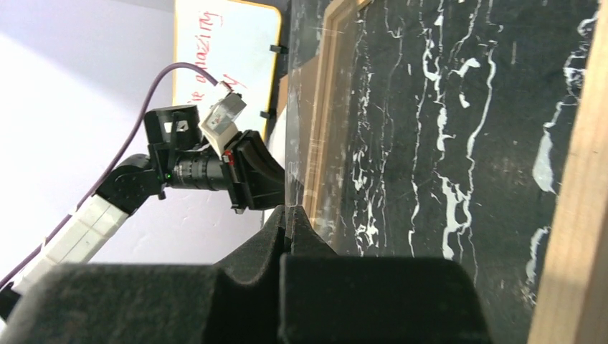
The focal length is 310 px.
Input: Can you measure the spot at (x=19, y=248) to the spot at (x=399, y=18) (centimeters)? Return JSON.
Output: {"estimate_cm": 99.2}
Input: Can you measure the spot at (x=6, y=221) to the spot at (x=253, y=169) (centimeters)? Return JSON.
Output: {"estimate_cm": 76.0}
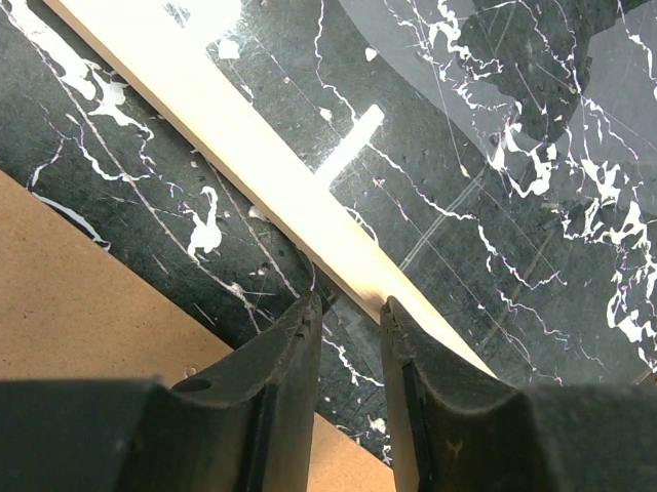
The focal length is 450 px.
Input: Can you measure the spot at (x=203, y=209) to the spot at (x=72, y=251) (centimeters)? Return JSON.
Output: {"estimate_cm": 3.7}
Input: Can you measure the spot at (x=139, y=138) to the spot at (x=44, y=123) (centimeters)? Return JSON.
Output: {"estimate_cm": 2.2}
